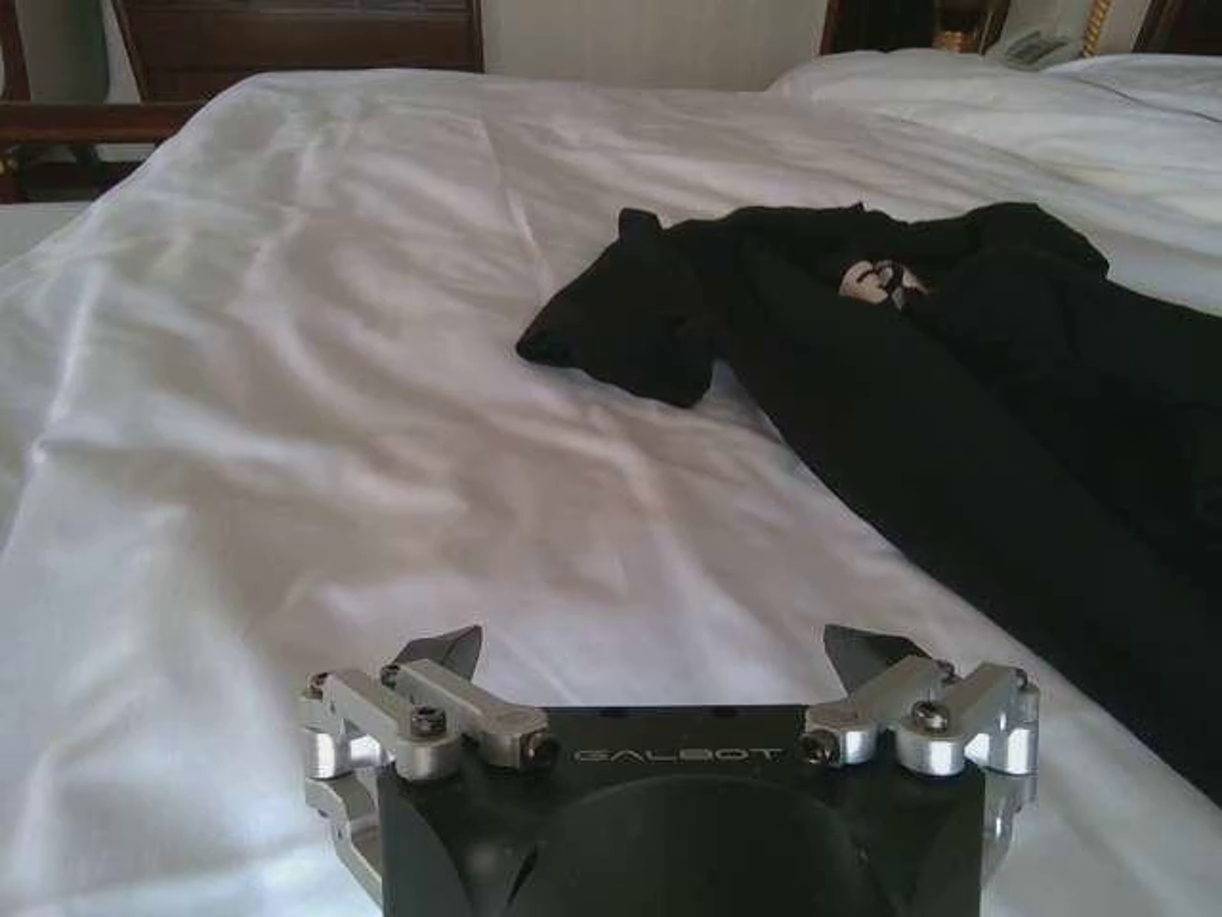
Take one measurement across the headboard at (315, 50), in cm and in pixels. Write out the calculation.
Real size ~ 113.9 cm
Opposite edges: (128, 50), (482, 50)
Size in pixels = 482 - 128 = 354 px
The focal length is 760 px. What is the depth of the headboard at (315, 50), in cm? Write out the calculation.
Depth = focal length * real size / size in pixels = 760 * 113.9 / 354 = 244.5 cm
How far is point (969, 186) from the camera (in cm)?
79.6
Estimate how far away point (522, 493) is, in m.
0.331
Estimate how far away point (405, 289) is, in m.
0.519
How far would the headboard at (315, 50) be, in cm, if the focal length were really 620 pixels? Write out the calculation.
Depth = focal length * real size / size in pixels = 620 * 113.9 / 354 = 199.5 cm
